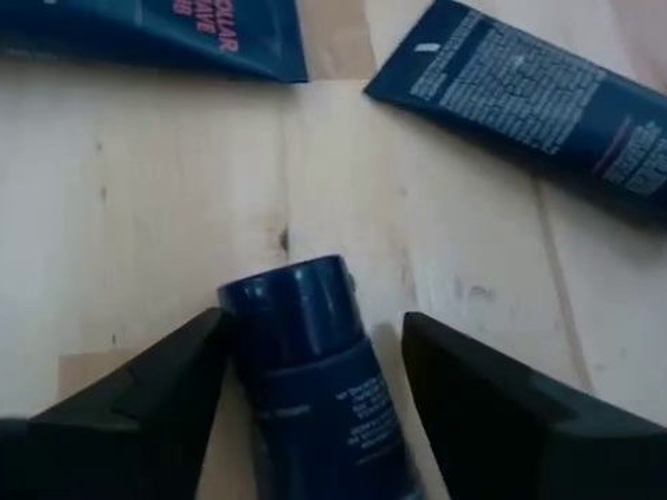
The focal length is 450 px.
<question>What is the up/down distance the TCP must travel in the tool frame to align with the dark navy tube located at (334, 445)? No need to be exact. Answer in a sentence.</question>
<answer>The vertical component of the dark navy tube located at (334, 445)'s offset from the gripper axis, in the wrist image, is 5 millimetres down.</answer>
